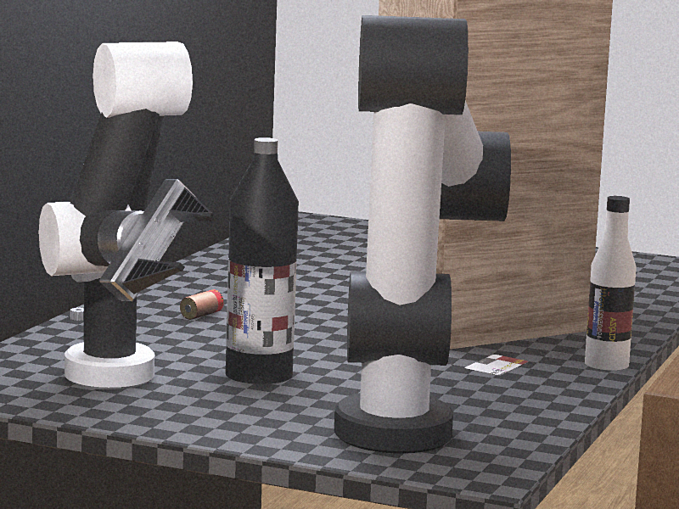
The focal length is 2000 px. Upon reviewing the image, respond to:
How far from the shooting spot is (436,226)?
7.557 ft

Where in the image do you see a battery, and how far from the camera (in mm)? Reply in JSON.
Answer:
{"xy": [201, 304], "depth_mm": 2865}

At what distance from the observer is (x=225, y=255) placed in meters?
3.27

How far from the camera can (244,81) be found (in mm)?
3482

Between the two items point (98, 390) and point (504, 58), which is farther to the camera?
point (504, 58)

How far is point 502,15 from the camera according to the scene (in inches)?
106.15

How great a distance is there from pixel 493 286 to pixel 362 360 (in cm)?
48.7

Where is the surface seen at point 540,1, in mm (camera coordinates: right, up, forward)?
(273, 344, 2723)

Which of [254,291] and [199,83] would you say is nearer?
[254,291]

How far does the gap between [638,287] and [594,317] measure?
0.49 meters

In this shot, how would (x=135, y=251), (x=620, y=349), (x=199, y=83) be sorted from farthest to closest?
(x=199, y=83) > (x=620, y=349) > (x=135, y=251)

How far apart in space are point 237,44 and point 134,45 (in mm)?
1077

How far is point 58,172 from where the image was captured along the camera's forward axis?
2.90 meters

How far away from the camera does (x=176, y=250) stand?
130.23 inches

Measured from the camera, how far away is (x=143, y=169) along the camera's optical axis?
8.002 ft

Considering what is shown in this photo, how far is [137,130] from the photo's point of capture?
2.37 meters

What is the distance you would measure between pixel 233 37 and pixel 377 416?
1.23 m

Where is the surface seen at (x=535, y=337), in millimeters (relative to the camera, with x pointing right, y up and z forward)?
(279, -118, 2846)

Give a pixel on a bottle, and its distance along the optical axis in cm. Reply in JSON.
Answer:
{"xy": [611, 293], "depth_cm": 267.6}
